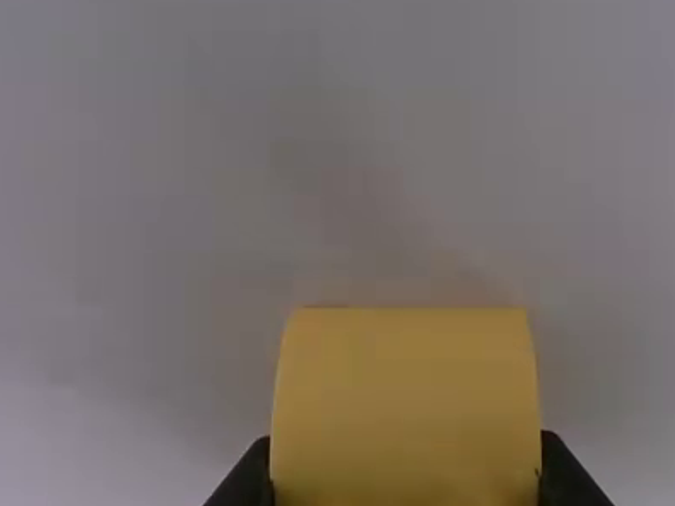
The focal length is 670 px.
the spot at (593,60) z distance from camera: 7.5 centimeters
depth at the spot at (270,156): 8.5 centimeters
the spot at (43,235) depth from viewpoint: 9.2 centimeters
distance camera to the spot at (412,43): 7.6 centimeters
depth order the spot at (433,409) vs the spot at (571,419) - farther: the spot at (571,419)
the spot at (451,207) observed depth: 8.6 centimeters
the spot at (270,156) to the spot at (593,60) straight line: 4.1 centimeters
